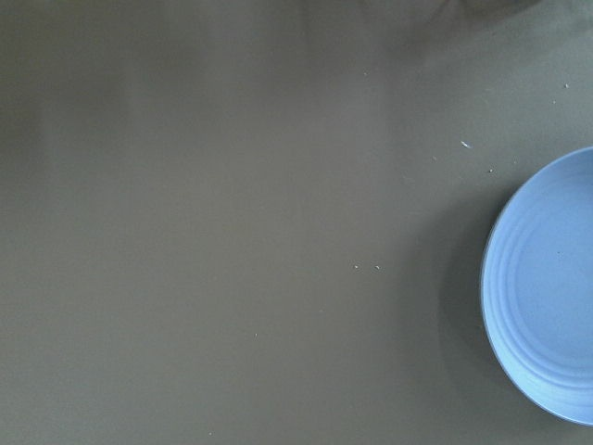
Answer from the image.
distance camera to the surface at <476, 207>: 356 mm
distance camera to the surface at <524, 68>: 358 mm
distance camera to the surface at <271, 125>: 335 mm
